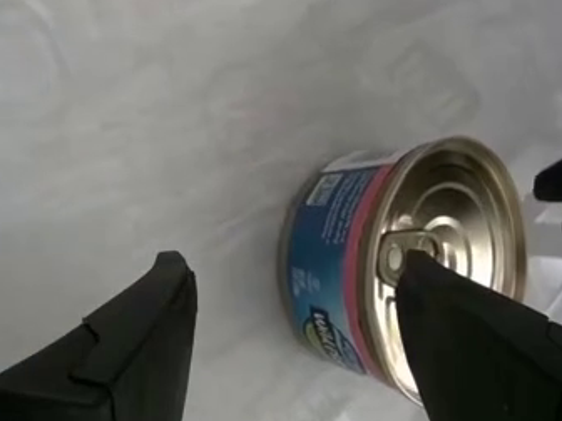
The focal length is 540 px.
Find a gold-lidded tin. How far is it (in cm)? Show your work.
Location: (427, 197)
Endpoints: (308, 344), (498, 158)
Size in the image = √((498 - 308)² + (344 - 158)²) = 266 px
Actual size ≈ 8.8 cm
Depth = focal length × actual size / size in the image = 540 × 8.8 / 266 = 17.9 cm
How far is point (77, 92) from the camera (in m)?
0.143
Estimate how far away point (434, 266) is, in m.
0.097
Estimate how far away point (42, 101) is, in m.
0.138
